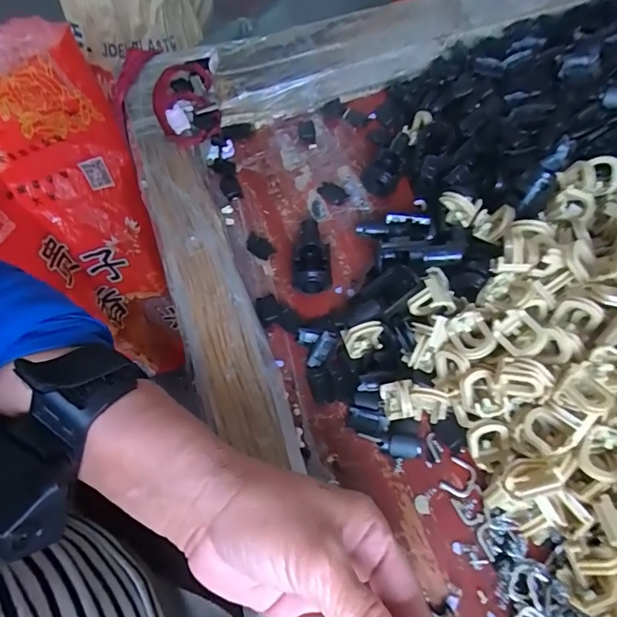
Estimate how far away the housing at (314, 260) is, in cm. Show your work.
Edges: (309, 217), (312, 293)
Physical size ≈ 5.2 cm
Size in pixels = √((312 - 309)² + (293 - 217)²) = 76 px
Focal length ≈ 460 px
Distance = focal length · physical size / size in pixels = 460 · 5.2 / 76 = 31.5 cm
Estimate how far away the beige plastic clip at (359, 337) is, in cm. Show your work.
Edges: (344, 344), (384, 329)
Physical size ≈ 2.6 cm
Size in pixels = √((384 - 344)² + (344 - 329)²) = 43 px
Distance = focal length · physical size / size in pixels = 460 · 2.6 / 43 = 27.8 cm
